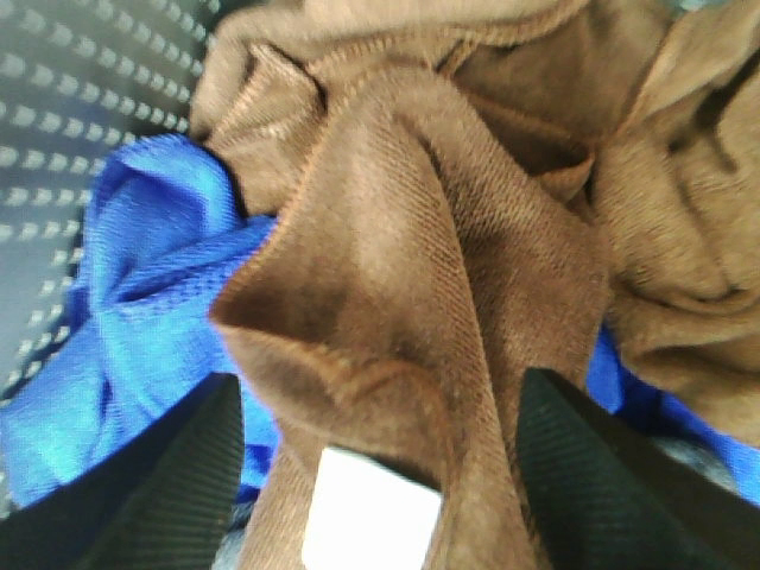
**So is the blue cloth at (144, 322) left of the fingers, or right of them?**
left

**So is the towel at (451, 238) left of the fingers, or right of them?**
right

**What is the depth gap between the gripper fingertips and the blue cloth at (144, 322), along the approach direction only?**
4.5cm

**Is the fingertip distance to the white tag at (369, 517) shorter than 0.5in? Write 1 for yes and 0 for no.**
0

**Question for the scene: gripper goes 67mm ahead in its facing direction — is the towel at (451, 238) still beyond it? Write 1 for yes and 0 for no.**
0

